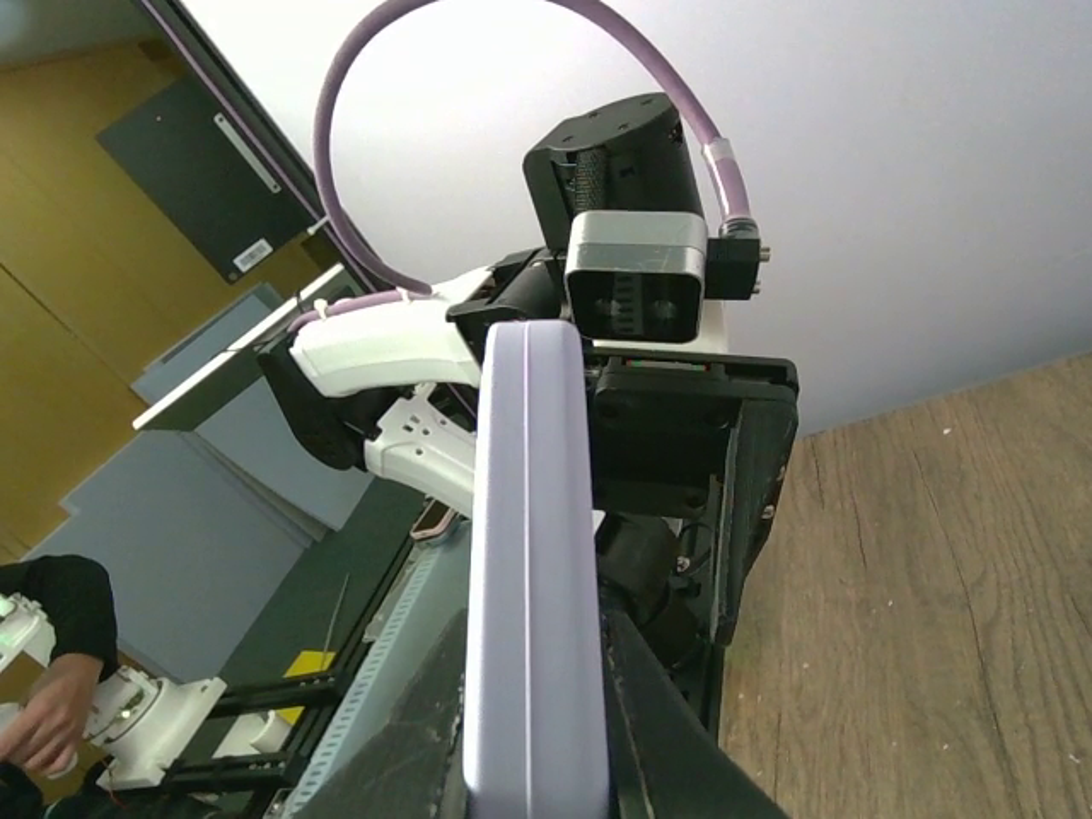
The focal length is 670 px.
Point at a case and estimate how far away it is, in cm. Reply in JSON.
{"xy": [534, 580], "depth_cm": 6.3}
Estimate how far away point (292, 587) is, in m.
3.413
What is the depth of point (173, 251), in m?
3.557
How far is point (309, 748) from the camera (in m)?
0.781
